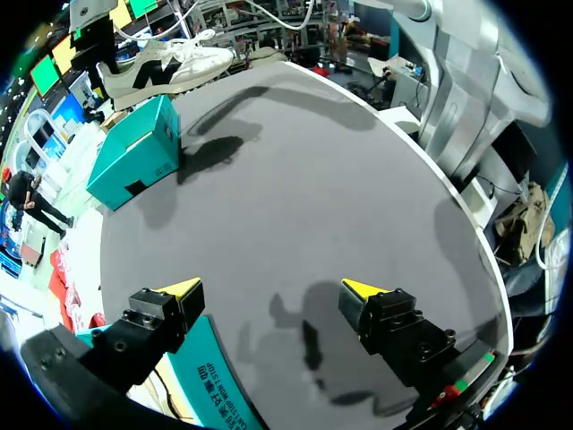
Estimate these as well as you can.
Checking: how far is the spot at [203, 331] from my camera right now in millimetres? -> 263 mm
Estimate depth: the spot at [362, 165]. Use millimetres. -> 400 mm
Can you tell if the spot at [197, 239] is more than 600 mm away from the camera? (Y/N) -> N
What distance separates the spot at [417, 156] from the spot at [320, 212] in millimetres? -> 335 mm
Measure how far the spot at [203, 331] and the spot at [362, 165] are from each other. Use millimetres. -> 472 mm
